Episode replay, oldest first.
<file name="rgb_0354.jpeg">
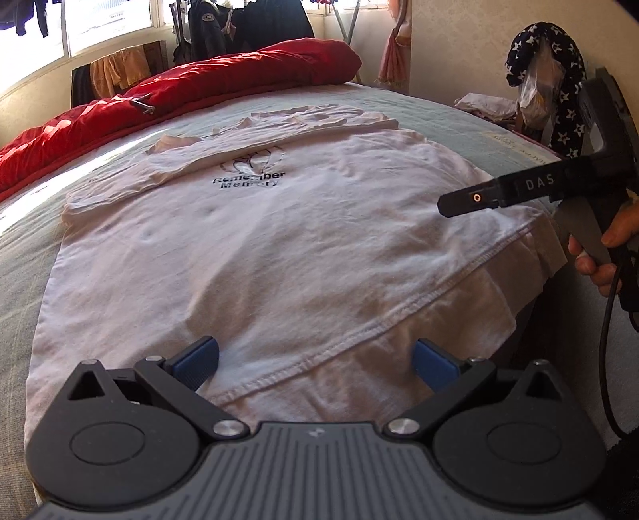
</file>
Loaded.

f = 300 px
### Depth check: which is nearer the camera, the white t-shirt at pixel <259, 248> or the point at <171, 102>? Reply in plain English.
The nearer one is the white t-shirt at pixel <259, 248>.

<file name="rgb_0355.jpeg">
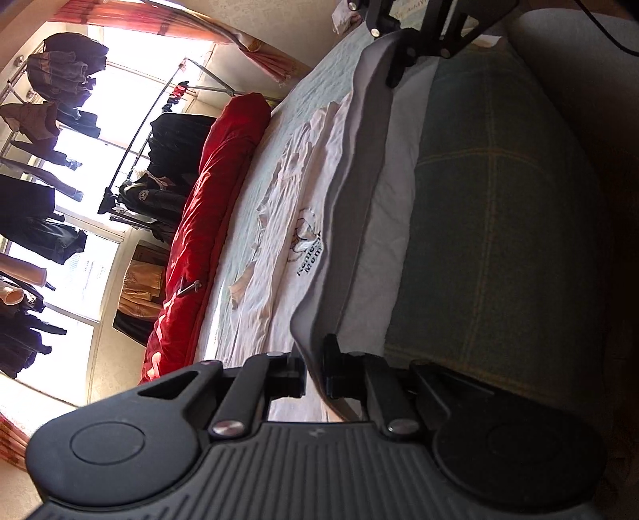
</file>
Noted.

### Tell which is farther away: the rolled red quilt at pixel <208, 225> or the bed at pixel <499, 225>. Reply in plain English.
The farther one is the rolled red quilt.

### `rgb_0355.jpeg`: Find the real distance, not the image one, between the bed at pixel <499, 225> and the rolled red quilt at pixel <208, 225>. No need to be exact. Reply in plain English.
I'd say 86 centimetres.

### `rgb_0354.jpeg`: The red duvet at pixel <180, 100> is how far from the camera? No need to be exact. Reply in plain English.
Maybe 67 centimetres.

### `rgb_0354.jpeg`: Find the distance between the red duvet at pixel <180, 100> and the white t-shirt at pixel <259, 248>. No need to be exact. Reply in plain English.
75 centimetres

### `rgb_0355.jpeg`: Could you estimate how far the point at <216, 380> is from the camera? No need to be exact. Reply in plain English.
Depth: 9 centimetres.

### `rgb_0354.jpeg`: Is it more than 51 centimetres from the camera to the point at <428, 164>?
No

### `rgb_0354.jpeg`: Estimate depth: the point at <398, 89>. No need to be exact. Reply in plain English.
It's 187 centimetres away.

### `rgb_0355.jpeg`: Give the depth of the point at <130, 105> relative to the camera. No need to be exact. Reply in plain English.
218 centimetres, roughly.

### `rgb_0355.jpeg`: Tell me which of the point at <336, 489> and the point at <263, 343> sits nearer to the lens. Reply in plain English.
The point at <336, 489> is closer to the camera.

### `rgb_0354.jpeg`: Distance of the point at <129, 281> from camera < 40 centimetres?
Yes

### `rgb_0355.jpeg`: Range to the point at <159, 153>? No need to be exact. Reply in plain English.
That's 197 centimetres.

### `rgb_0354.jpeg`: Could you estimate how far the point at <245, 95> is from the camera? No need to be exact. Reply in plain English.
77 centimetres.

